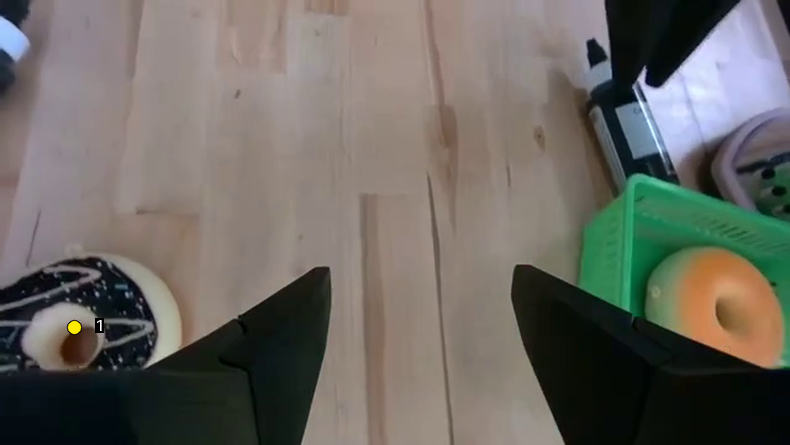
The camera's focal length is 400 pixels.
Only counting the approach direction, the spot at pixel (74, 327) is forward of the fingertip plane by 5.0 centimeters.
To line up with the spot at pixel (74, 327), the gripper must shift left.
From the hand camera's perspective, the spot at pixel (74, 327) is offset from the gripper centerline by 5.0 centimeters down.
